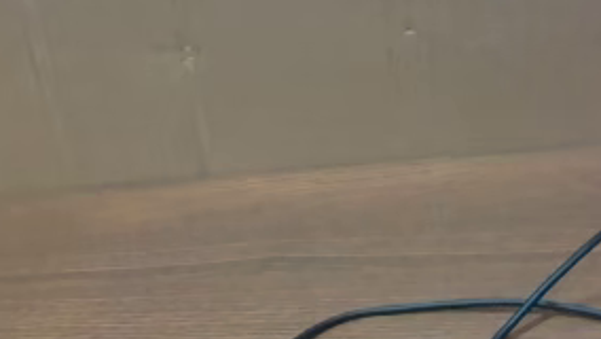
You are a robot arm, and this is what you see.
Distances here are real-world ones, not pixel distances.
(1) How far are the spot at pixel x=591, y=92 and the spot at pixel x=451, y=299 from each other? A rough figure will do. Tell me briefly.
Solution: Roughly 259 millimetres.
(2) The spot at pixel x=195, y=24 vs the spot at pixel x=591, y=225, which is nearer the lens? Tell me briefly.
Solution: The spot at pixel x=591, y=225 is in front.
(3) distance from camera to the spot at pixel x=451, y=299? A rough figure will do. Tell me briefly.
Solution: It's about 433 millimetres away.
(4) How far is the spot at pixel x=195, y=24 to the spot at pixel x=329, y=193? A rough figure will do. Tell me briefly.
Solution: Around 188 millimetres.
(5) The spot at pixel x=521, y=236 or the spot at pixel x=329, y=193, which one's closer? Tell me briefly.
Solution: Should be the spot at pixel x=521, y=236.
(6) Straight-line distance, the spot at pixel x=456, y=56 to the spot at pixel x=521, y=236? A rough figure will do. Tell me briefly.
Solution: About 174 millimetres apart.
